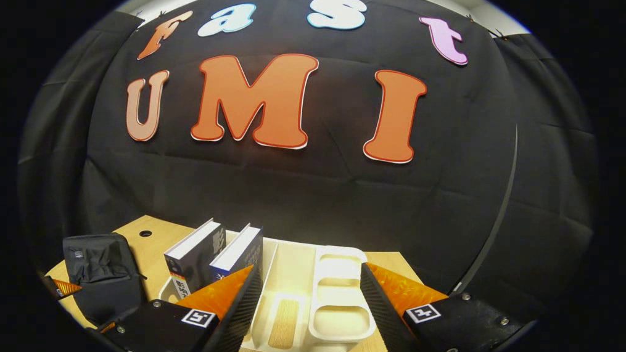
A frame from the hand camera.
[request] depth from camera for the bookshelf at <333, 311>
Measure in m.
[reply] About 0.219 m
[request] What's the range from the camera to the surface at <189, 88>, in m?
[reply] About 0.471 m
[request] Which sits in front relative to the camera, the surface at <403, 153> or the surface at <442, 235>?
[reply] The surface at <403, 153>
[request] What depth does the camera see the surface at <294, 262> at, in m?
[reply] About 0.377 m
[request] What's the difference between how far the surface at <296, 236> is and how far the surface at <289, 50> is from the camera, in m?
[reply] About 0.192 m
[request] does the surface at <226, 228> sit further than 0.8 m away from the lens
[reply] Nope
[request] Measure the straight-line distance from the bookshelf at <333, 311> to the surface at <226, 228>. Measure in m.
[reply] About 0.544 m
